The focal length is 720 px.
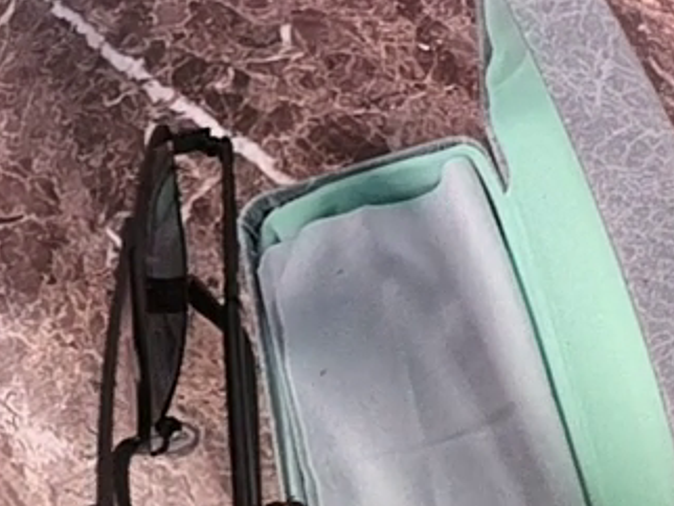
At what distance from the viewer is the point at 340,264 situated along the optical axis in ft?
0.60

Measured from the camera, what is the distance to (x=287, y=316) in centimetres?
17.8

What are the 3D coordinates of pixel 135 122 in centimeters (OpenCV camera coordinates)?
(-6.6, -4.3, 22.5)

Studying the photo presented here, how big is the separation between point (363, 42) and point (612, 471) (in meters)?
0.14

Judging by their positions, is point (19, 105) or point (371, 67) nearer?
point (371, 67)

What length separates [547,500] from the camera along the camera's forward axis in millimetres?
151

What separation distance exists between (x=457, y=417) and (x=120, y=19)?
7.13 inches

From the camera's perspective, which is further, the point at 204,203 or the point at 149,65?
the point at 149,65

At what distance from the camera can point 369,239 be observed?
0.605ft

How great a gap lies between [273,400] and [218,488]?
1.14 inches

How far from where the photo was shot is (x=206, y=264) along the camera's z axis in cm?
20.0

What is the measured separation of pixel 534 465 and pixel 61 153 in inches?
6.88

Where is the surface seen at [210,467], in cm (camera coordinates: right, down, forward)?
(-3.1, 5.6, 17.8)

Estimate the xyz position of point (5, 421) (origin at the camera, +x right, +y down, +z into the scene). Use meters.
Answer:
(-0.096, 0.052, 0.194)

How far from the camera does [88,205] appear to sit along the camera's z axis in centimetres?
21.6

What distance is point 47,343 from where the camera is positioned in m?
0.20

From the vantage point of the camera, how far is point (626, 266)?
0.09 meters

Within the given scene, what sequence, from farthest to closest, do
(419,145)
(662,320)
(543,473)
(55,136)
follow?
(55,136)
(419,145)
(543,473)
(662,320)

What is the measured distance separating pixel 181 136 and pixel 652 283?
162mm

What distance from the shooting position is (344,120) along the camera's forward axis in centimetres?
20.9

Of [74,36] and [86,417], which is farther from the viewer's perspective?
[74,36]

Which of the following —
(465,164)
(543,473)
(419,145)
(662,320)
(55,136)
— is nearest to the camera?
(662,320)

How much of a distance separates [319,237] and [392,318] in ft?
0.09
